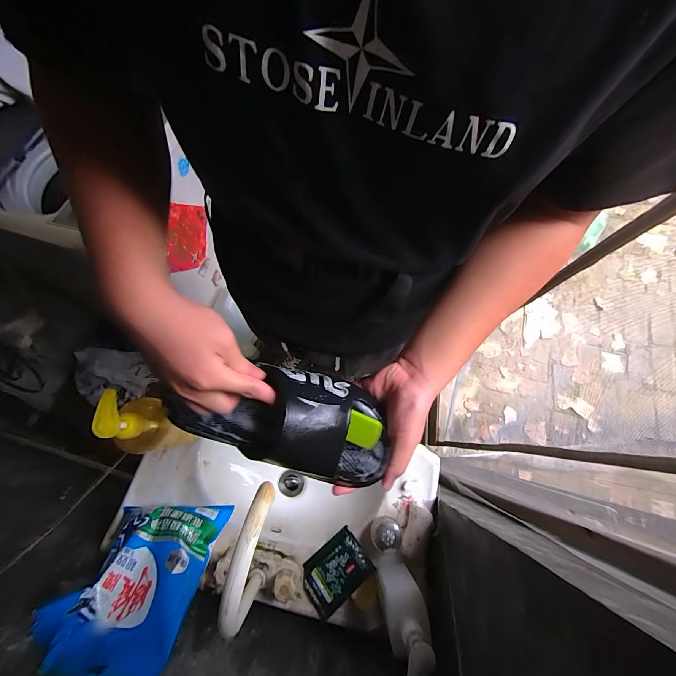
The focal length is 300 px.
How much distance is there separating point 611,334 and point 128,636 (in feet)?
6.589

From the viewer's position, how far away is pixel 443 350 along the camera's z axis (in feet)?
1.169

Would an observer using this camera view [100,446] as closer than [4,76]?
No

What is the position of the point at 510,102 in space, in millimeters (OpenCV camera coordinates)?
(91, -124, 159)

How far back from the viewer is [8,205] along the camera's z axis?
75.8cm

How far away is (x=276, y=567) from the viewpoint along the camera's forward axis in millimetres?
537

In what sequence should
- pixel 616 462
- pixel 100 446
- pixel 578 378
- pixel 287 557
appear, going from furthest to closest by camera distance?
pixel 578 378, pixel 100 446, pixel 287 557, pixel 616 462

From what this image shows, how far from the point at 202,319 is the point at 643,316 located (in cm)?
207.5

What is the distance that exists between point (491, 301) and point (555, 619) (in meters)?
0.312

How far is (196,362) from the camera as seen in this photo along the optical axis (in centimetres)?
28.0

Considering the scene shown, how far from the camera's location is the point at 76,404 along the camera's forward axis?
1165 millimetres

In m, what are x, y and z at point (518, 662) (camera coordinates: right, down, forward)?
(0.184, 0.331, 0.308)

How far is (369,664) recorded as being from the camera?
47.1 centimetres

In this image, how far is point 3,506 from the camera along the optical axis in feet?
2.035

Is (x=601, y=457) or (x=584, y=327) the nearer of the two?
(x=601, y=457)

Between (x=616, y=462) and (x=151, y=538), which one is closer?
(x=616, y=462)

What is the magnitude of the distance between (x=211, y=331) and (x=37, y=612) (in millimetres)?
459

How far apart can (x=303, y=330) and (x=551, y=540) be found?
1.543 ft

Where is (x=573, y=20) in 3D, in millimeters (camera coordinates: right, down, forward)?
(105, -142, 135)

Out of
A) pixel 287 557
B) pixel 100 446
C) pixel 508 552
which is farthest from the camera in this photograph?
pixel 100 446

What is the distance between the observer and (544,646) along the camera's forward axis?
0.942ft

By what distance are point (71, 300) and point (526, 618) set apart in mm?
1580

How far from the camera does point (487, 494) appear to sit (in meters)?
0.684
